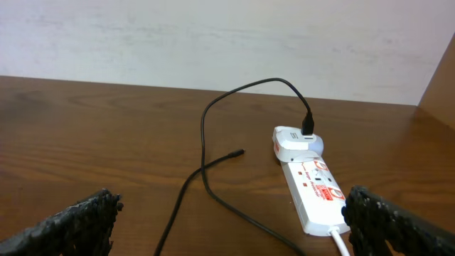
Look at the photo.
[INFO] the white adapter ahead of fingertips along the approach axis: 162 millimeters
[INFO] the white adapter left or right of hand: right
